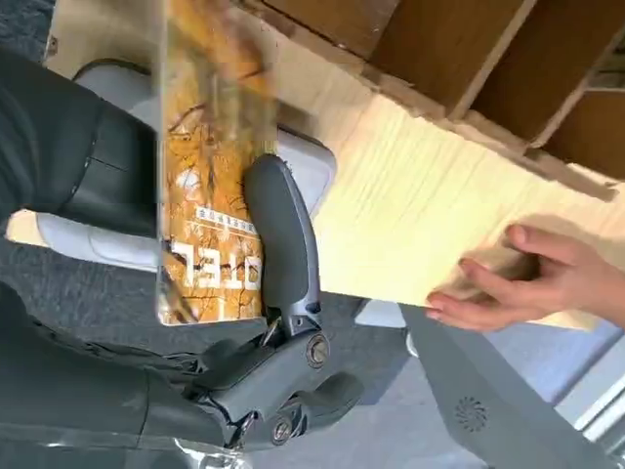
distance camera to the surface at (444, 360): 1.266 metres
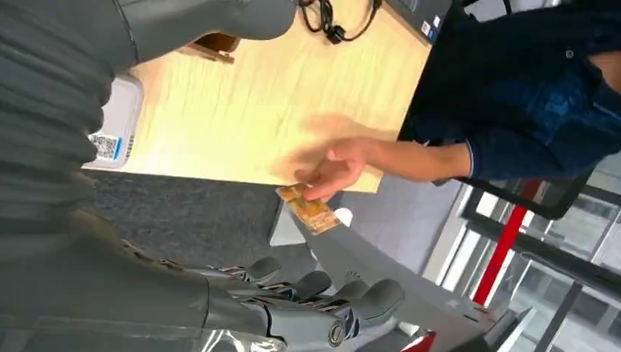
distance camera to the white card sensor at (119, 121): 0.284 metres
